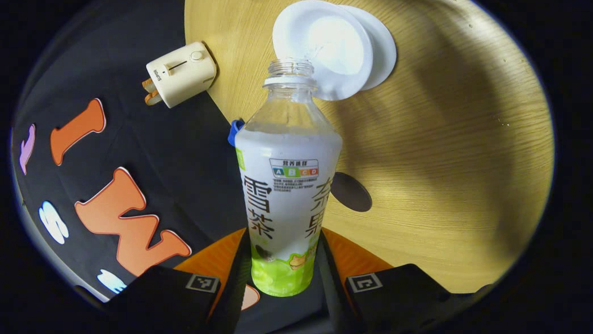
Measured from the camera, the spot at (272, 111) is 8.5 cm away.
From the camera, the spot at (137, 159) is more distant than the spot at (251, 64) by 9.7 cm.
The distance between the camera and the white saucer at (381, 54) comes out to 9.2 cm.
From the lens, the spot at (404, 149) is about 16.0 cm away.
The distance between the camera and the spot at (276, 79) comes out to 8.1 cm.
From where the picture was taken, the spot at (424, 199) is about 18.3 cm away.
distance from the spot at (424, 199) to the spot at (276, 79) is roughly 22.1 cm
The camera sees the spot at (300, 283) at a depth of 12.2 cm.
